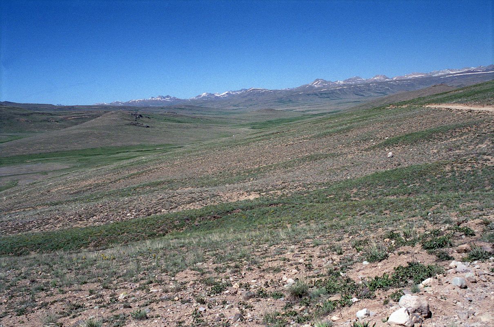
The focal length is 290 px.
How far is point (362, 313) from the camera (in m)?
5.191
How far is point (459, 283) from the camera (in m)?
5.438
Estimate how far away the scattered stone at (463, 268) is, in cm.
595.7
